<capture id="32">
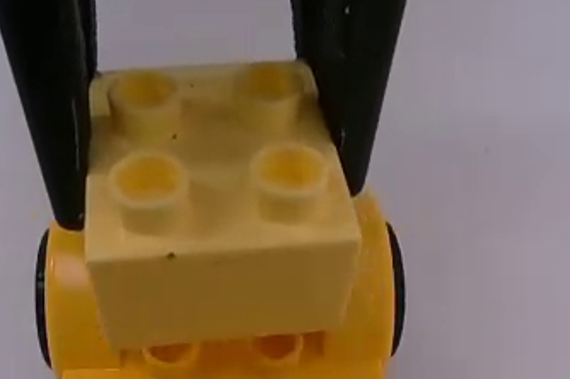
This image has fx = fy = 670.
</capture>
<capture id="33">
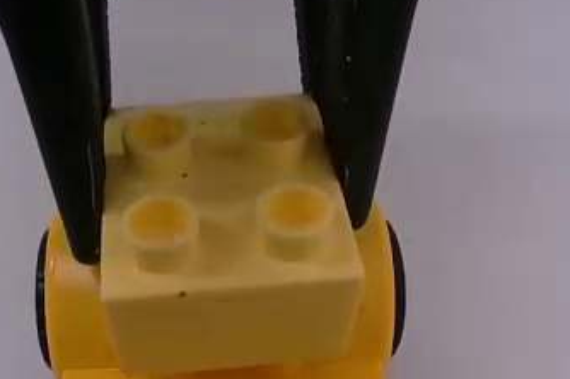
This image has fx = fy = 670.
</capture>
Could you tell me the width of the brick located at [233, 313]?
~3.2 centimetres
